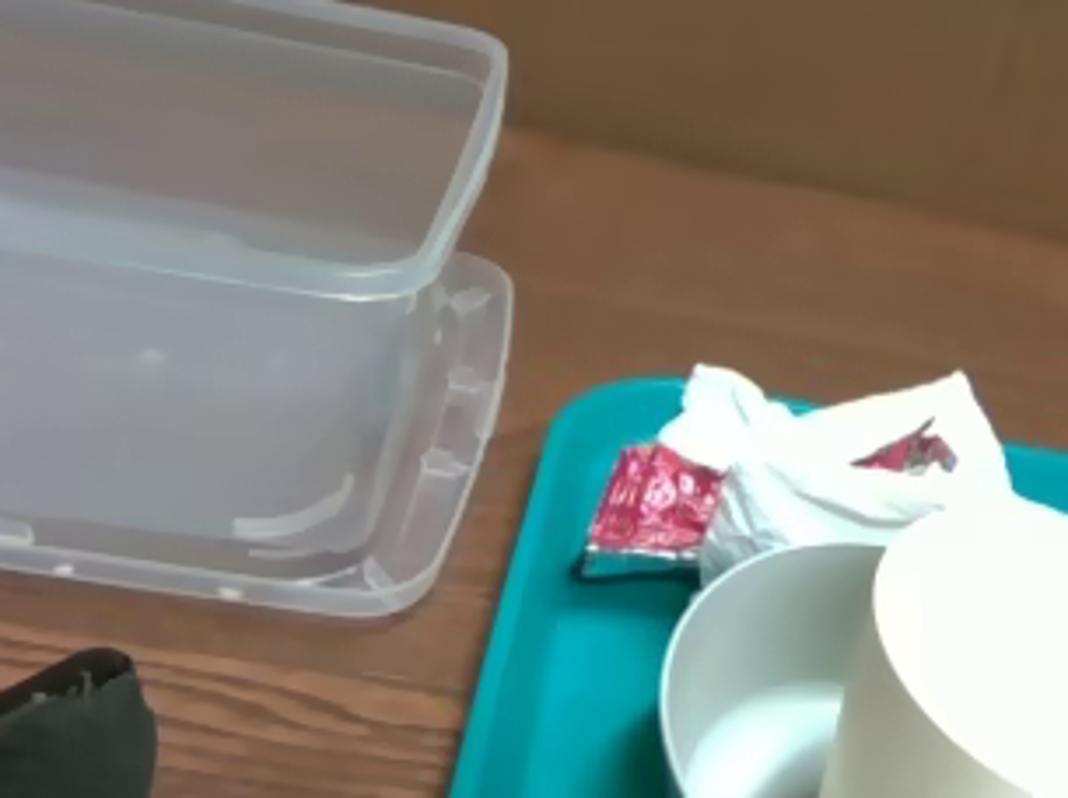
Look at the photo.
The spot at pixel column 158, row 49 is 7.6 centimeters above the table.
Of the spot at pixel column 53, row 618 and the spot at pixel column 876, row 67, the spot at pixel column 876, row 67 is higher.
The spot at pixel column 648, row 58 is 4.8 centimeters above the table.
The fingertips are 16.7 centimeters off the table.
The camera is 24.4 centimeters above the table.
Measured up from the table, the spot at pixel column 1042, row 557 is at 9.3 centimeters.
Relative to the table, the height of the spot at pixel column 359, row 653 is 0.0 centimeters.
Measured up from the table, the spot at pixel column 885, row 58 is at 7.4 centimeters.
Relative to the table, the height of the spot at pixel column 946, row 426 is 2.7 centimeters.
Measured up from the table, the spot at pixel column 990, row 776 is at 9.0 centimeters.
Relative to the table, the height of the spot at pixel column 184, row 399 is 5.1 centimeters.
